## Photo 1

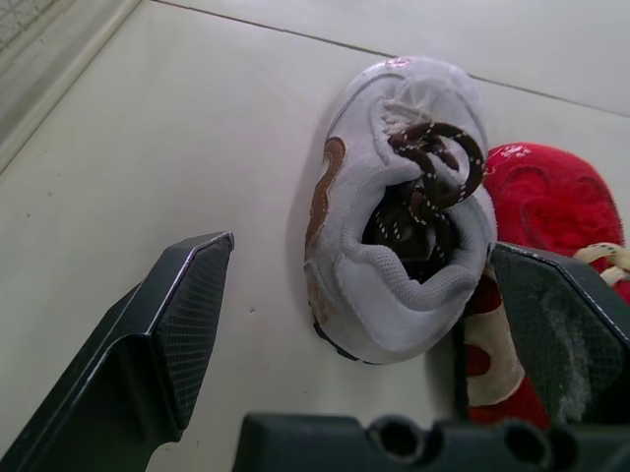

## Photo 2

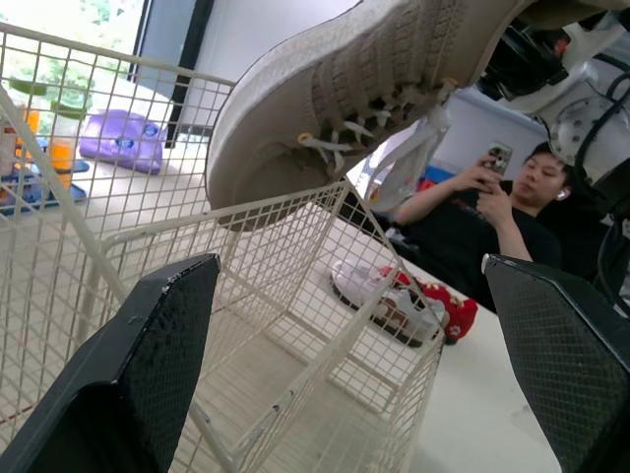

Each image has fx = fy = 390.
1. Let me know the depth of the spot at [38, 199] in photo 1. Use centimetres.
About 14.4cm.
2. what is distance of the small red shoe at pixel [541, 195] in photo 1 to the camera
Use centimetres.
About 14.8cm from the camera.
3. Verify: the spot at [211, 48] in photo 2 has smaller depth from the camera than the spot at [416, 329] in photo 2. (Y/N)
N
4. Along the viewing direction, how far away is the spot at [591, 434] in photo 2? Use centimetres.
Approximately 6.1cm.
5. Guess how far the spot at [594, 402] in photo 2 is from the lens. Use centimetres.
About 6.1cm.
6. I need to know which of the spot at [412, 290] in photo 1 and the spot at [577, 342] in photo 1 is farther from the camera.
Looks like the spot at [412, 290] in photo 1.
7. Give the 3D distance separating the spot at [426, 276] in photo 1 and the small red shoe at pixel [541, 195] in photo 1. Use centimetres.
They're about 7.1cm apart.
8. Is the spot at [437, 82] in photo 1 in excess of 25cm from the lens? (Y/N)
N
